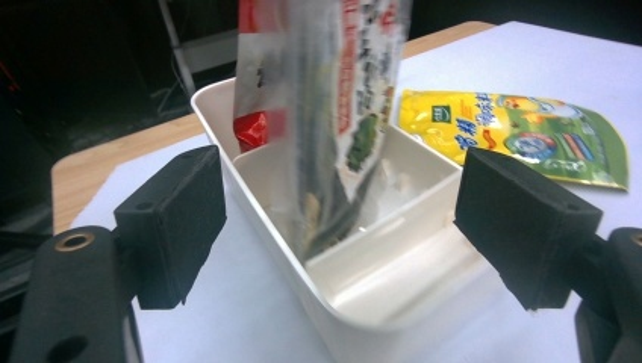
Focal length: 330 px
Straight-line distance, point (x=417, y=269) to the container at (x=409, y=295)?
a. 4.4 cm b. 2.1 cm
b
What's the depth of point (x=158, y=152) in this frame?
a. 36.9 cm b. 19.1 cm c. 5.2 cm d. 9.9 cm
a
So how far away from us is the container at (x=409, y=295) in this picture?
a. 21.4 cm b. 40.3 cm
a
